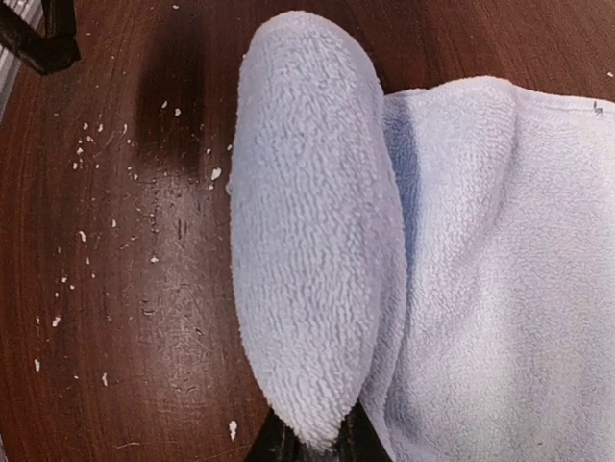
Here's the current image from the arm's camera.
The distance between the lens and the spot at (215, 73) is 5 inches.
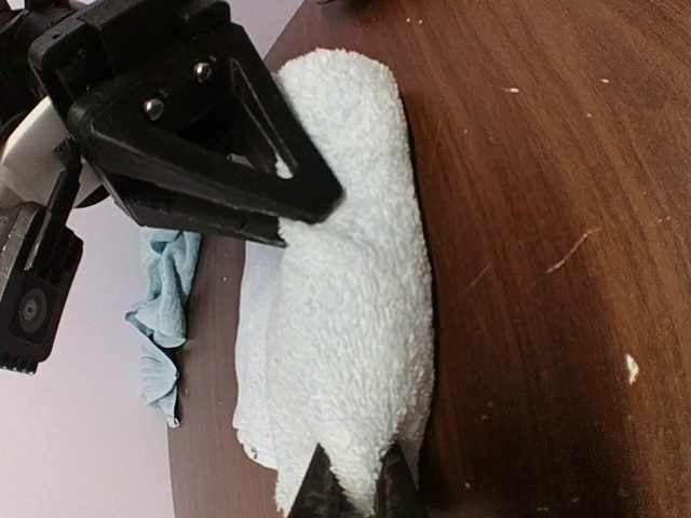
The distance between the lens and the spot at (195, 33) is 4 inches.
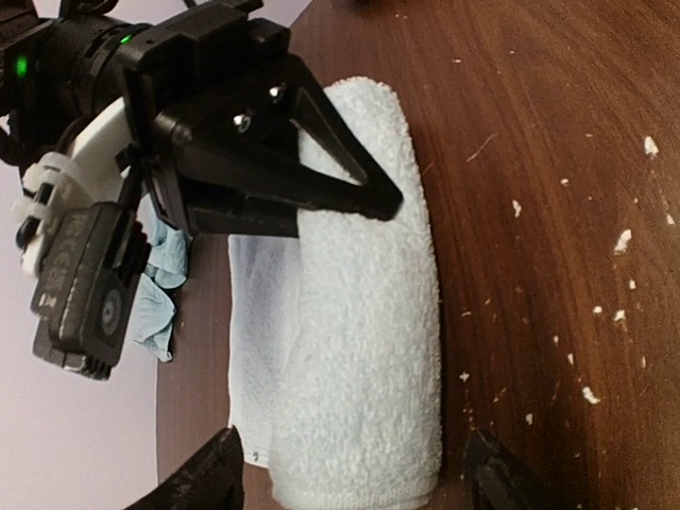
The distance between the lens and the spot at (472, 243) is 5 inches.
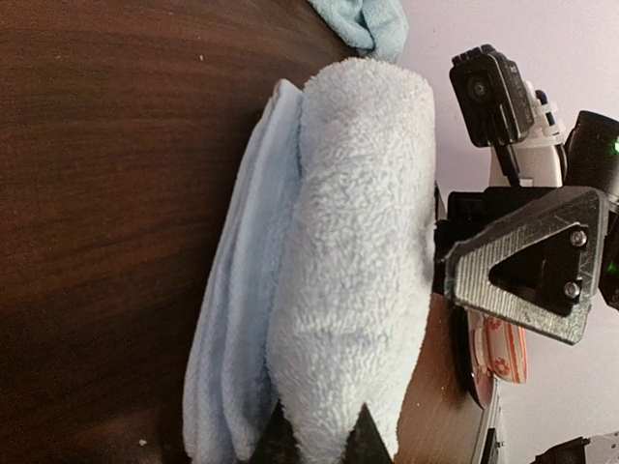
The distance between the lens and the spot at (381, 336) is 3 inches.
